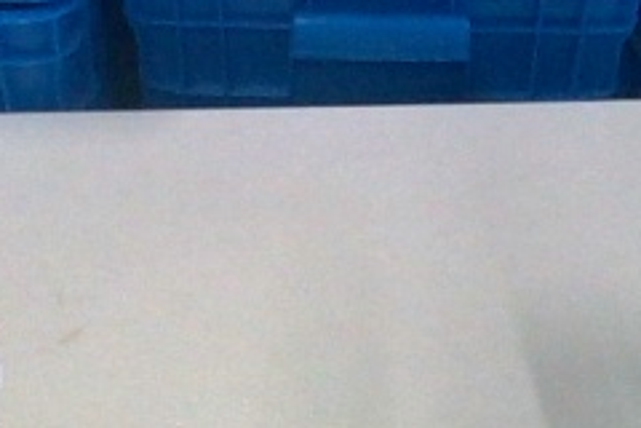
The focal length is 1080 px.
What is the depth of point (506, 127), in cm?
58.6
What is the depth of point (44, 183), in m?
0.539
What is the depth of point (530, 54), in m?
0.648
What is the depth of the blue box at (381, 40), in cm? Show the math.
True size ≈ 29.1 cm
Opposite edges: (136, 38), (622, 43)
Size in the image = sqrt((622 - 136)^2 + (43 - 38)^2) = 486 px
Distance from the camera = focal length * true size / size in the image = 1080 * 29.1 / 486 = 64.7 cm
